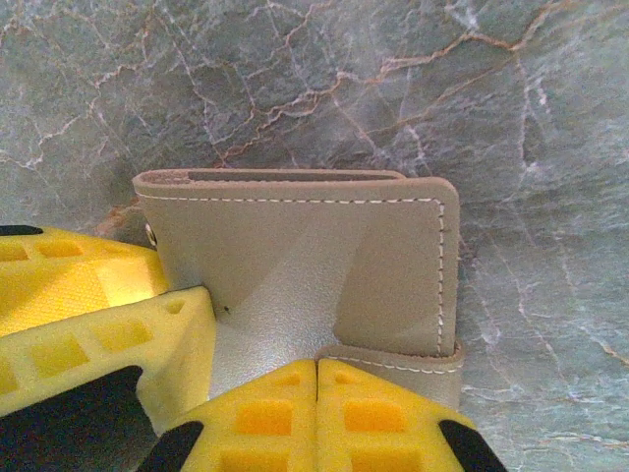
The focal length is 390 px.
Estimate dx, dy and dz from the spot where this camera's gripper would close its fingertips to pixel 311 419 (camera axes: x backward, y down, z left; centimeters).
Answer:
(2.9, -0.4, 0.2)

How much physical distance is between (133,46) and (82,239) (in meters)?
0.058

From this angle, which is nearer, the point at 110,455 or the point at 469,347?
the point at 110,455

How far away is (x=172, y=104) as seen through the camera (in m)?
0.097

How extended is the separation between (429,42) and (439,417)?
0.223 ft

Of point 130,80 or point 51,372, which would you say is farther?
point 130,80

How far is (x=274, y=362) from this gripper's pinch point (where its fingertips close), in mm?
20

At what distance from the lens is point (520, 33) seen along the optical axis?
0.223 feet

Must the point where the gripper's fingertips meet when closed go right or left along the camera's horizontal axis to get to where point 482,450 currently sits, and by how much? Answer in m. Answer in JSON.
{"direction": "right", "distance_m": 0.024}

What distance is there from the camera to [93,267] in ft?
0.350

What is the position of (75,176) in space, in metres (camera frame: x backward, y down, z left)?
(-0.121, -0.018, 0.077)

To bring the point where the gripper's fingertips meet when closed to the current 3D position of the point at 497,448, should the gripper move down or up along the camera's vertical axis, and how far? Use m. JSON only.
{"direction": "down", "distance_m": 0.032}

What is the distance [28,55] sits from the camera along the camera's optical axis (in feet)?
0.342

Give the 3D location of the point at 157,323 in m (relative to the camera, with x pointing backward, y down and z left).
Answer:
(-0.086, 0.020, 0.036)

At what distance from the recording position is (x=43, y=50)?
0.334ft

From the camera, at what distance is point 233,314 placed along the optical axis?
10.5 centimetres

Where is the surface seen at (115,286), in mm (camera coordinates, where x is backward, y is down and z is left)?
(-113, 16, 60)

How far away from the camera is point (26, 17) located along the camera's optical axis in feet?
0.324

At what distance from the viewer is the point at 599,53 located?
0.066 meters

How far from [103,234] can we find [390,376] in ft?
0.339

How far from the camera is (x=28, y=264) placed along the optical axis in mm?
97

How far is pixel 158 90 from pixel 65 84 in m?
0.031

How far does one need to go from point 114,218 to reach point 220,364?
5.8cm

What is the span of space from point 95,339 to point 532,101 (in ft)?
0.323

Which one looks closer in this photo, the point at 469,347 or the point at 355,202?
the point at 355,202
